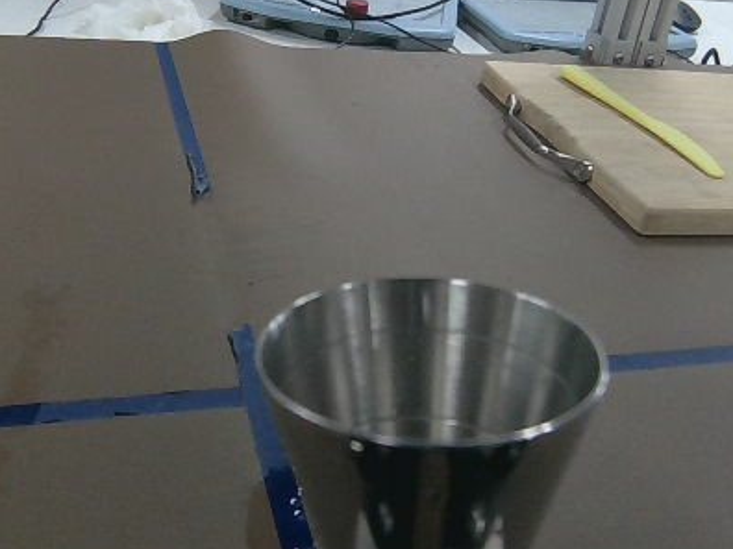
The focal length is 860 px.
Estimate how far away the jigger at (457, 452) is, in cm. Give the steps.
Physical size: about 5.7 cm
Edge pixels: (289, 452), (569, 452)
Size in the image = 569 - 289 = 280 px
Distance = focal length * physical size / size in the image = 860 * 5.7 / 280 = 17.5 cm
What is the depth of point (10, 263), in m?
0.369
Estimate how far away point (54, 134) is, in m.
0.489
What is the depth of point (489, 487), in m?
0.165
